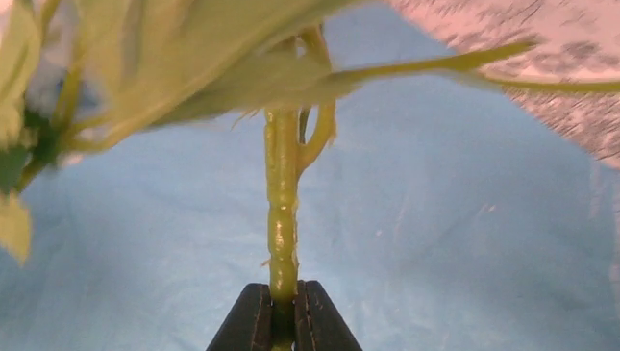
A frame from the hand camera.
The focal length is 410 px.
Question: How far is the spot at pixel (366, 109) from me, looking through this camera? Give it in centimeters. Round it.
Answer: The distance from the camera to the spot at pixel (366, 109) is 27 centimetres.

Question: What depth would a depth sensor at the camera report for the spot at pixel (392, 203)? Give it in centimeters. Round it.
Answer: As far as I can tell, the spot at pixel (392, 203) is 24 centimetres from the camera.

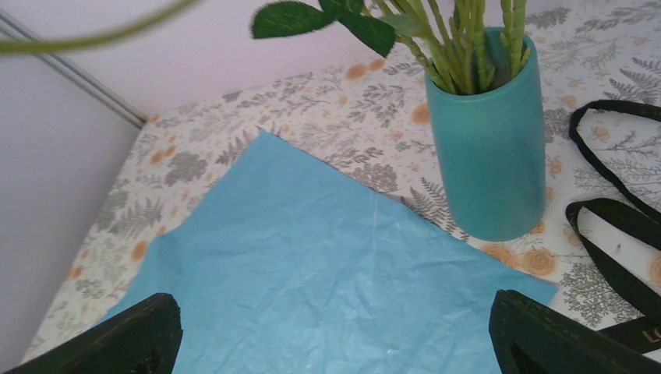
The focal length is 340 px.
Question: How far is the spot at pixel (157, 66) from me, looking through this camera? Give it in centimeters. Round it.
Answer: The distance from the camera to the spot at pixel (157, 66) is 72 centimetres.

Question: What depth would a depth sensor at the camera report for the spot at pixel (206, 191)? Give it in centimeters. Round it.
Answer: As far as I can tell, the spot at pixel (206, 191) is 63 centimetres from the camera.

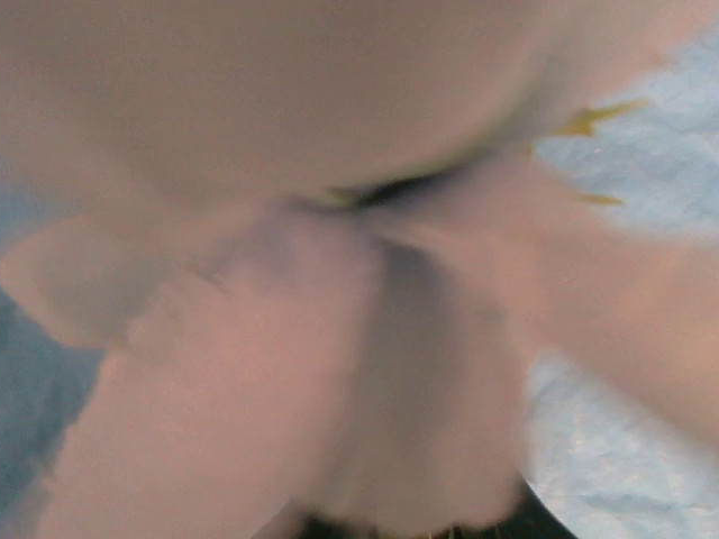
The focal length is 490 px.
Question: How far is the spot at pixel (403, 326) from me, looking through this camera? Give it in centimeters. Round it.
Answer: The distance from the camera to the spot at pixel (403, 326) is 10 centimetres.

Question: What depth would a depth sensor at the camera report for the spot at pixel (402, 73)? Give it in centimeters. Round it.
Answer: As far as I can tell, the spot at pixel (402, 73) is 10 centimetres from the camera.

